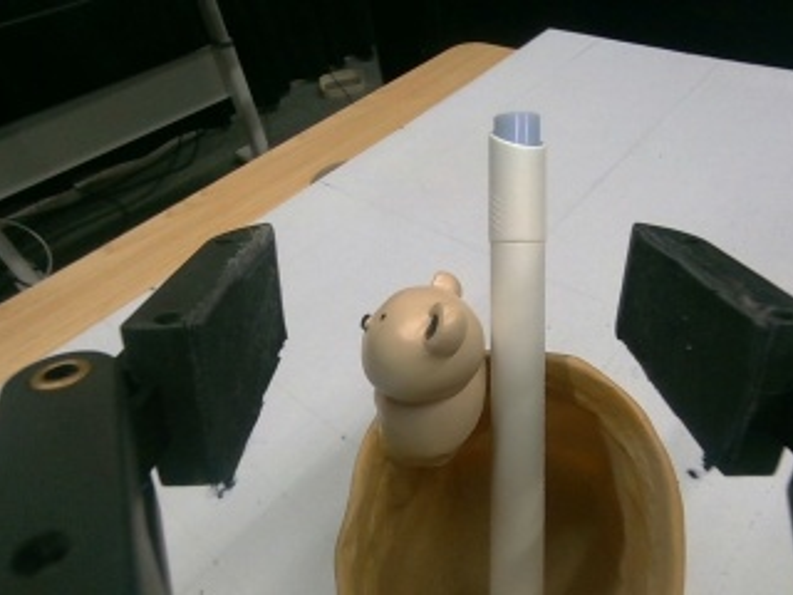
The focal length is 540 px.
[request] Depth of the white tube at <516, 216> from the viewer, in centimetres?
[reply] 11.5 cm
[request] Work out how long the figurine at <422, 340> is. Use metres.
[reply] 0.038 m
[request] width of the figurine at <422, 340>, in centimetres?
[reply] 2.4 cm
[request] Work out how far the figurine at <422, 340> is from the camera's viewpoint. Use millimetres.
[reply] 105 mm
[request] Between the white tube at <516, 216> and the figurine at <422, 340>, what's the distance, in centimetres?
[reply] 3.4 cm
